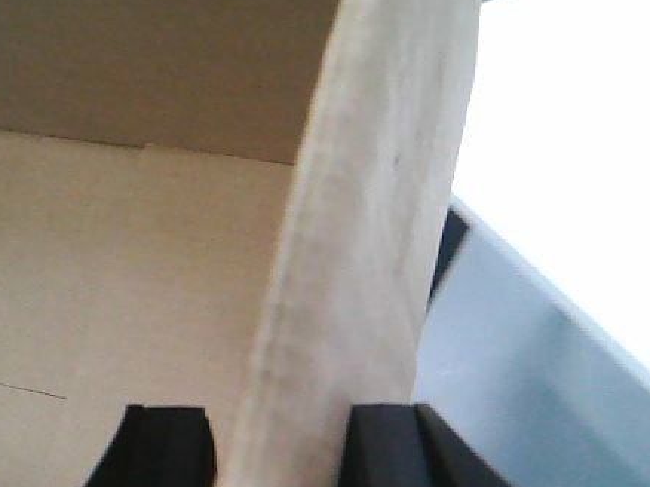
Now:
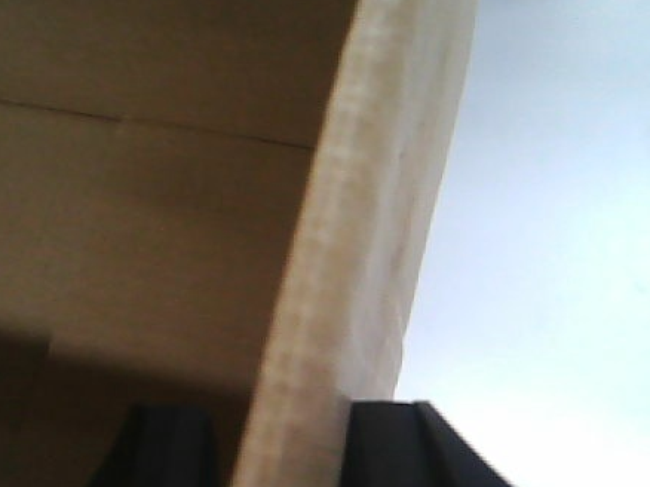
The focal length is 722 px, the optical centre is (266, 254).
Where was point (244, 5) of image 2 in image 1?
[258, 106]
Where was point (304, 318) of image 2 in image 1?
moved
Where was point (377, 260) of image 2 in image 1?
moved
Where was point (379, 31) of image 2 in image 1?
moved
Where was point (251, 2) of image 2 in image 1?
[264, 104]
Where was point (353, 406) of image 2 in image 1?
on the gripper
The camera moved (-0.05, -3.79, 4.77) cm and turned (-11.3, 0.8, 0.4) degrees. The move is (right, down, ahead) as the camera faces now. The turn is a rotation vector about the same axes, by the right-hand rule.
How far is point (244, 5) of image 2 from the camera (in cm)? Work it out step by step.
In image 1: (258, 106)
Lens distortion: small
With the camera's turn undone = (258, 106) rotated by (11.3, -0.8, -0.4) degrees = (245, -51)
Disparity in y = -51 - 5 = -56 px
Pixels from centre = -51 - 254 = -305 px
Depth = (focal length · move down - pixels from centre · move ahead) / disparity = (722 · (-3.79) - (-305) · 4.77) / (-56) = (-2736.38 - (-1454.85)) / (-56) = -1281.53 / (-56) = 22.9 cm
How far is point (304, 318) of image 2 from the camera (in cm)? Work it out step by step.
In image 1: it moved, so can't triangulate
Depth ≈ 8.3 cm
